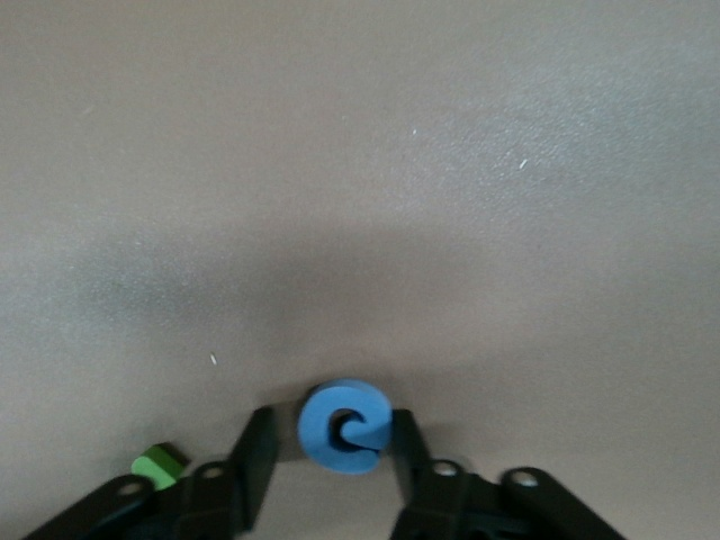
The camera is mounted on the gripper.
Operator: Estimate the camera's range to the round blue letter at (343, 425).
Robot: 0.148m.
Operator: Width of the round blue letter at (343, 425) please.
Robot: 0.032m.
